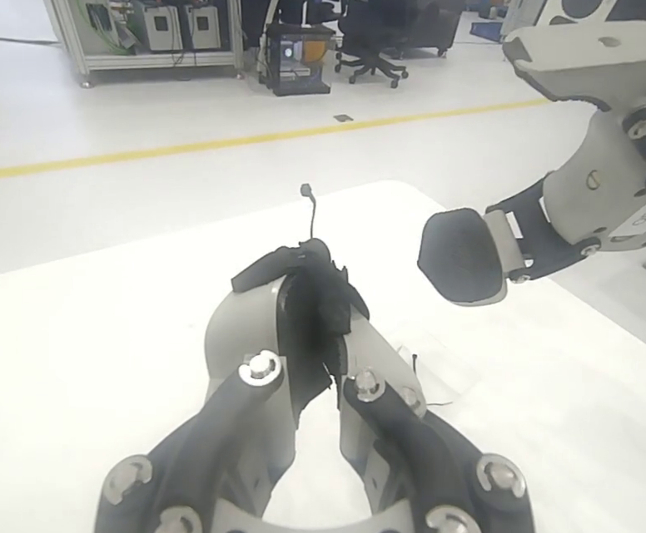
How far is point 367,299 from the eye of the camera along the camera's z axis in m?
0.475

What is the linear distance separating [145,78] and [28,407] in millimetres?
3191

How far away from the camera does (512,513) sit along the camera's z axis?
2.53 inches

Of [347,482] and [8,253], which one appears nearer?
[347,482]

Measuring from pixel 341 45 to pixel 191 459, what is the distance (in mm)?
3953

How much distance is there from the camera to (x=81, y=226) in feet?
5.283

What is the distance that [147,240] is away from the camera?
0.525 meters

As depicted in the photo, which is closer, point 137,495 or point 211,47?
point 137,495

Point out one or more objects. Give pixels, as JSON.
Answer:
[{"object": "zip tie", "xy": [312, 221]}]

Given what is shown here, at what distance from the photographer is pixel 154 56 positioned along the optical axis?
9.081 feet

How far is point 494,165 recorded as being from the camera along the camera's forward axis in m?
2.445

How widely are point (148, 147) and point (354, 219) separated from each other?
196.3 cm

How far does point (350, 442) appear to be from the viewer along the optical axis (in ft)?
0.288

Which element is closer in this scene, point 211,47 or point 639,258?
point 639,258

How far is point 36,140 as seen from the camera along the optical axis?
209.4 centimetres

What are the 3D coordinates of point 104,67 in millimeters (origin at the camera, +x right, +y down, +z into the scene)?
(-1539, -1385, 2692)

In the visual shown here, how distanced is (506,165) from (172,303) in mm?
2521

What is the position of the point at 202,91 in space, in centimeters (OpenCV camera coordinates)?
(-89.6, -129.1, 283.5)
